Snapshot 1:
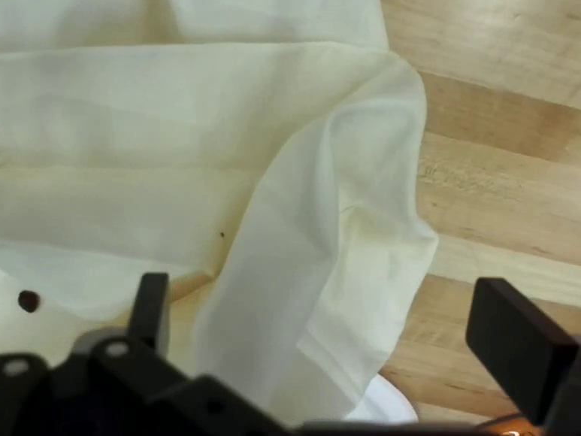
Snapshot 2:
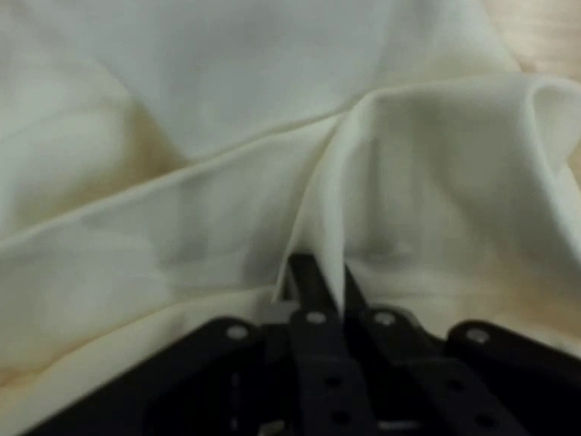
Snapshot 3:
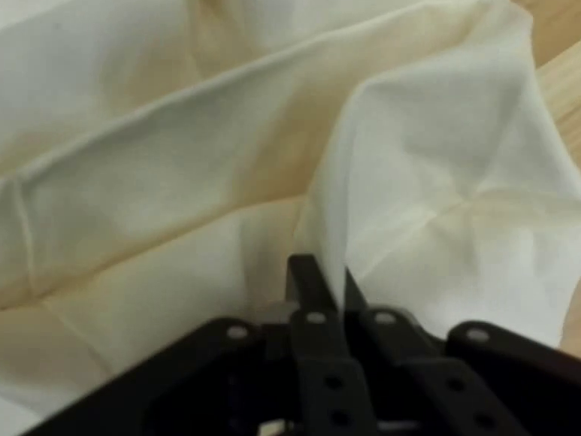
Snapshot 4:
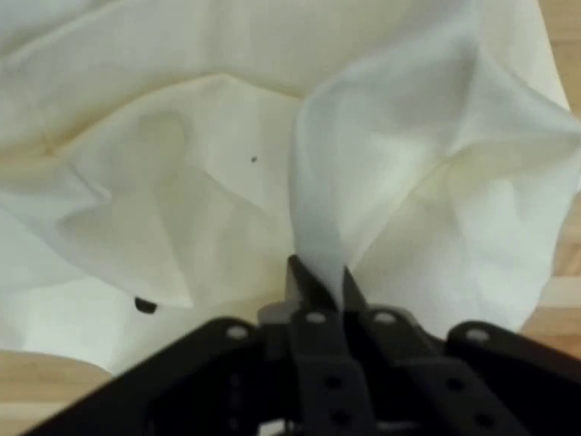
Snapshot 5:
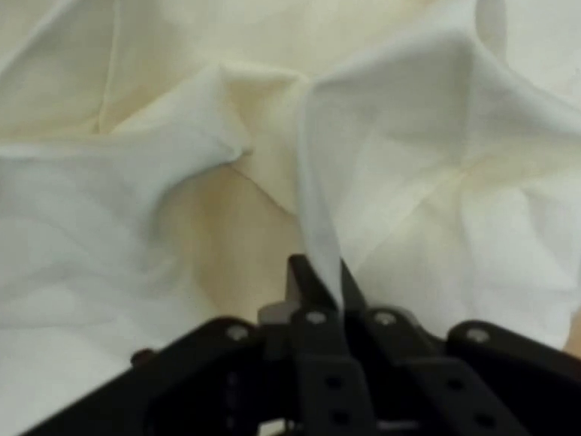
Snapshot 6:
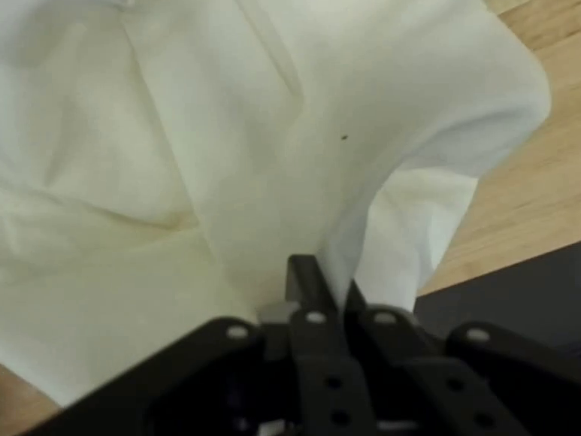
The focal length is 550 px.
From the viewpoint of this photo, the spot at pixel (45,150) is 0.22 m away.
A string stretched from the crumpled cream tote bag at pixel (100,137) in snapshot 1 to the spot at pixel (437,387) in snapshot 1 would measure 0.27 m.
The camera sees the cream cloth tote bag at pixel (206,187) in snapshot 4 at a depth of 0.22 m.
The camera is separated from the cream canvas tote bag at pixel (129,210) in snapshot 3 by 0.19 m.
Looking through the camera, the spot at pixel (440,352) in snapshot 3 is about 0.12 m away.
